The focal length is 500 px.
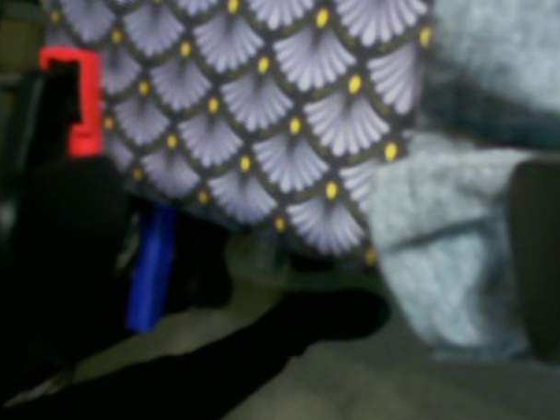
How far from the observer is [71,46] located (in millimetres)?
245

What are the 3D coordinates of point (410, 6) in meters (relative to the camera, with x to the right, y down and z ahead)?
(0.043, -0.066, 0.162)

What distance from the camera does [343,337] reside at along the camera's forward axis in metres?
1.018

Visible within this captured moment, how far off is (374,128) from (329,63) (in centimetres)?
2.9

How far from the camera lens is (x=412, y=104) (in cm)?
16.8

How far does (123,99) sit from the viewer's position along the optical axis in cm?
23.7

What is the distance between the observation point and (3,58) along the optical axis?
4.604 feet

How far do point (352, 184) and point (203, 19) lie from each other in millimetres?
91

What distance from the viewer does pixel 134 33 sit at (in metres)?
0.226

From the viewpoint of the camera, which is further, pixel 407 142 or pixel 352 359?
pixel 352 359

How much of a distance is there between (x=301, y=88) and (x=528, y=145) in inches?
3.31

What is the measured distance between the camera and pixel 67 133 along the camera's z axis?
0.242 meters

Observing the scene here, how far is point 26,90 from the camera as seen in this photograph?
225 millimetres

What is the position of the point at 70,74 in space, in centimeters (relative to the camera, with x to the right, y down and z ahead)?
(-9.4, -6.1, 23.6)

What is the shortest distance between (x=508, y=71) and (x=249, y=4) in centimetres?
10.8

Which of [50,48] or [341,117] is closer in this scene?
[341,117]

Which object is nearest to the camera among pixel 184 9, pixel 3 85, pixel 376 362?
pixel 184 9

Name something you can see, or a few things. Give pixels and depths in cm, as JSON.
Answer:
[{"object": "purple fan-patterned tablecloth", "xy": [273, 68], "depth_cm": 19.3}]
